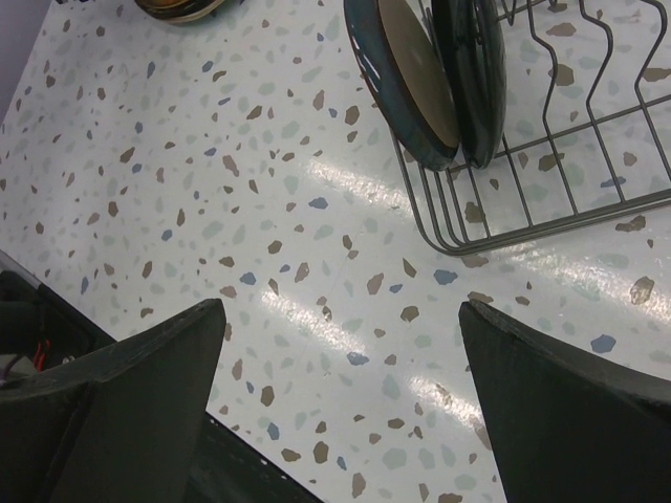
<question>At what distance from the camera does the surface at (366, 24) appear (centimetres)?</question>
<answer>Somewhere near 23.0 centimetres.</answer>
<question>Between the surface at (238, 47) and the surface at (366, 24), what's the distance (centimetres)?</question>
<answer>About 27.3 centimetres, straight-line.</answer>
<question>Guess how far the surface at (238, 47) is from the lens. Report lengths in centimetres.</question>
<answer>The depth is 45.0 centimetres.</answer>
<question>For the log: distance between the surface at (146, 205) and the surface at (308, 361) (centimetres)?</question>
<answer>26.8 centimetres or so.</answer>
